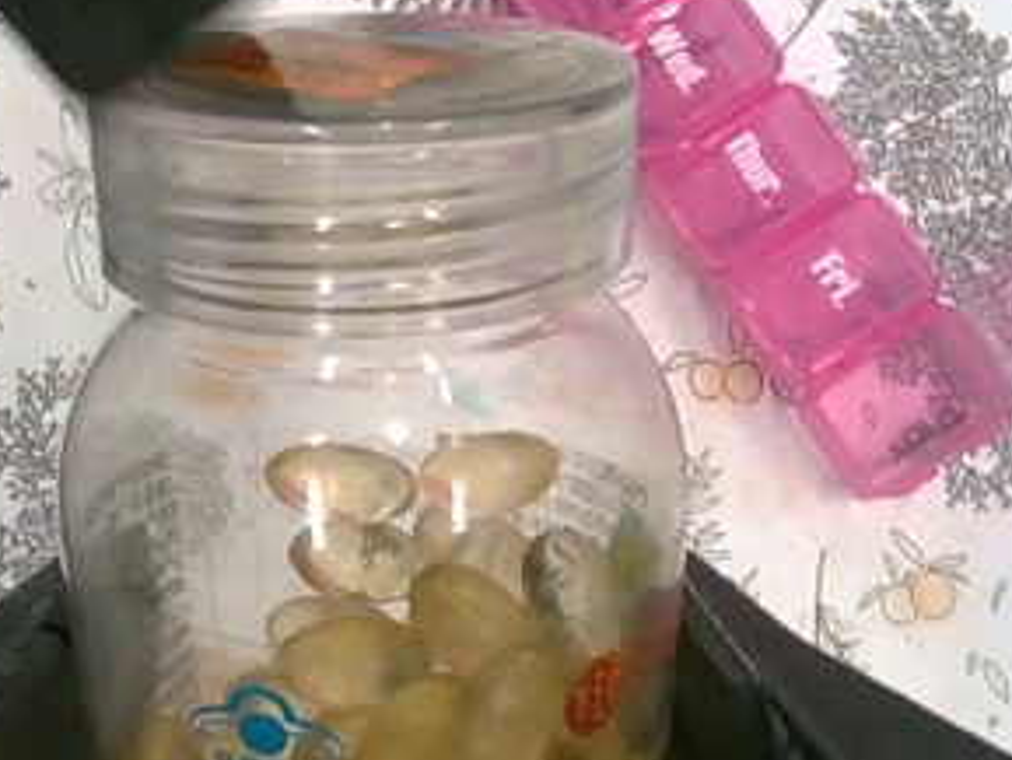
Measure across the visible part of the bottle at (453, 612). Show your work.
Real size ≈ 4.6 cm
Edges: (75, 612), (677, 612)
Size in the image = 677 − 75 = 602 px
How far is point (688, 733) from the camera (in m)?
0.11
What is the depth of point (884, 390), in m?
0.30
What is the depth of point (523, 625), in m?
0.09
